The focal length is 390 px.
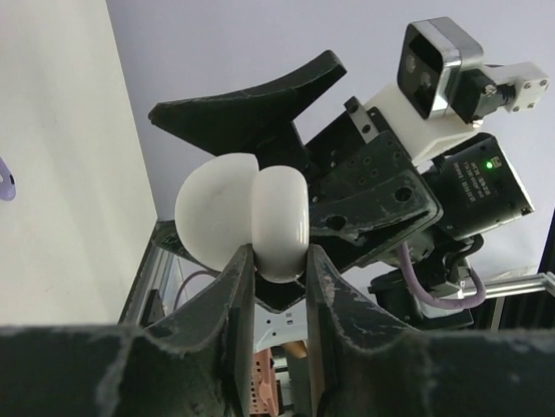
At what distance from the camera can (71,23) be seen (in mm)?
450

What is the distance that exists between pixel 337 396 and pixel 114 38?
65.9cm

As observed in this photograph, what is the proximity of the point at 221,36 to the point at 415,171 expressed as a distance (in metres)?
0.588

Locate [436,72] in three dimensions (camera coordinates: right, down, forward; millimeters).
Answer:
(80, -69, 193)

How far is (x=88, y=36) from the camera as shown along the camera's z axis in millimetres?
498

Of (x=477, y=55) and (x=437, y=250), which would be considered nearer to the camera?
(x=477, y=55)

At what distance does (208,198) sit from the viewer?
0.465 ft

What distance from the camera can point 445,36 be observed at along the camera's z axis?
19.3cm

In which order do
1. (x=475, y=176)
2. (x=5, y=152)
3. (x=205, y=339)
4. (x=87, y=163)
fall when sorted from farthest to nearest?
(x=87, y=163) > (x=5, y=152) > (x=475, y=176) > (x=205, y=339)

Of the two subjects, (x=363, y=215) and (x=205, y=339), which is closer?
(x=205, y=339)

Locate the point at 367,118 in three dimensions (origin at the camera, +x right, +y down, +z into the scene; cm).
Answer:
(5.4, -5.4, 23.2)

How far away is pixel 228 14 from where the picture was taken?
0.664m

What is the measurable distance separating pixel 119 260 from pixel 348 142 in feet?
1.286

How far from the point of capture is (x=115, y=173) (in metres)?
0.547

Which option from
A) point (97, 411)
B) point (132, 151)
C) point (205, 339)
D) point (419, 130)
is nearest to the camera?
point (97, 411)

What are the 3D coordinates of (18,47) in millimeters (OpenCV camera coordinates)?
(-224, -139, 336)

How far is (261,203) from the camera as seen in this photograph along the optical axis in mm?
131

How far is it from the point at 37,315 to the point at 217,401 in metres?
0.322

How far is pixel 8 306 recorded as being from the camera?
289mm

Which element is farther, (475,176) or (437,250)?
(437,250)

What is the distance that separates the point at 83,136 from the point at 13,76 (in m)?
0.130

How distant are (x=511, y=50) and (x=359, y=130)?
2.323 ft

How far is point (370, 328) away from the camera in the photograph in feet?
0.242
